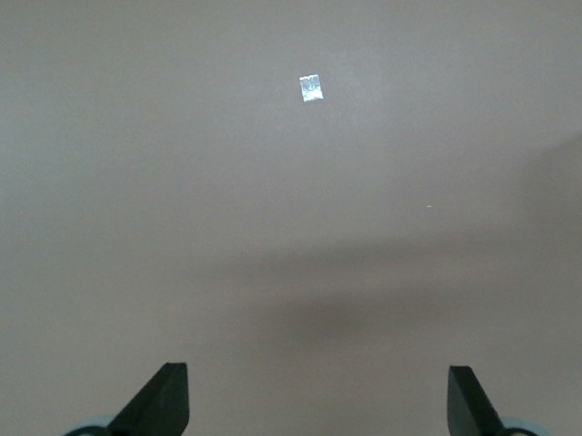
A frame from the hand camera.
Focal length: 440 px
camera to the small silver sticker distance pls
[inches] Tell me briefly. 21.4 inches from the camera.
